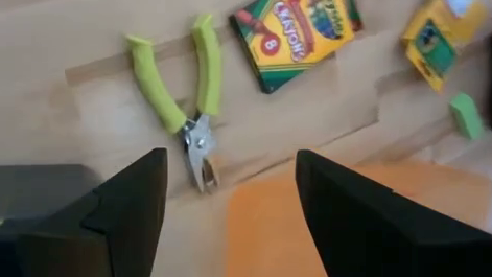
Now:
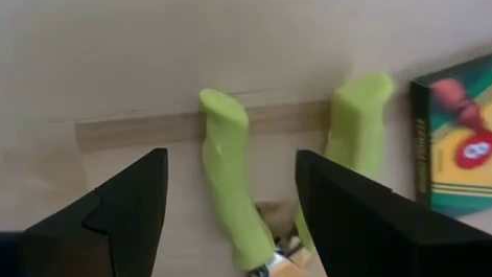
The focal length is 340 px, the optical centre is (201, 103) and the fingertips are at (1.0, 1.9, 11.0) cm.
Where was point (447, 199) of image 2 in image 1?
[269, 74]
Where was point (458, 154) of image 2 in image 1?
[262, 48]
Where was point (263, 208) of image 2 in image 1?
[178, 102]
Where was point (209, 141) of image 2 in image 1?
[136, 61]
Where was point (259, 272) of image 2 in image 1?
[184, 136]
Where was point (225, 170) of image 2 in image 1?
[149, 75]
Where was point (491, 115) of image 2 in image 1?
[269, 25]
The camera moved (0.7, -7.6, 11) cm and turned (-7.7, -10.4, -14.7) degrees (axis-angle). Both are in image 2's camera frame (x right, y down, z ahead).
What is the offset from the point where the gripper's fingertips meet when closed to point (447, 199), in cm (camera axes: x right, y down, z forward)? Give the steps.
In image 1: (269, 74)
Lens distortion: small
With the camera's turn undone = (269, 74) rotated by (7.7, 10.4, 14.7) degrees = (349, 53)
Parallax in y = 53 - 199 = -146 px
Pixels from centre = 53 - 103 = -50 px
Depth = (focal length * move down - pixels from centre * move ahead) / parallax = (340 * (-7.6) - (-50) * 11) / (-146) = (-2584 - (-550)) / (-146) = -2034 / (-146) = 13.9 cm
Right of the camera ~ 10.2 cm
Down from the camera ~ 4.0 cm
From the fingertips = (right, down, depth) - fingertips = (10.2, 4.0, 13.9) - (1.0, 1.9, 11.0) = (9.2, 2.1, 2.9) cm
Is that point where the fingertips would close? no
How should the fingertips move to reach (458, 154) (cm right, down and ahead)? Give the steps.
In image 1: (262, 48)
Lens distortion: small
With the camera's turn undone = (262, 48) rotated by (7.7, 10.4, 14.7) degrees = (350, 23)
Parallax in y = 23 - 154 = -131 px
Pixels from centre = 23 - 103 = -80 px
Depth = (focal length * move down - pixels from centre * move ahead) / parallax = (340 * (-7.6) - (-80) * 11) / (-131) = (-2584 - (-880)) / (-131) = -1704 / (-131) = 13.0 cm
Right of the camera ~ 10.0 cm
Down from the camera ~ 2.0 cm
From the fingertips = (right, down, depth) - fingertips = (10.0, 2.0, 13.0) - (1.0, 1.9, 11.0) = (9.0, 0.1, 2.0) cm
Is that point where the fingertips would close? no
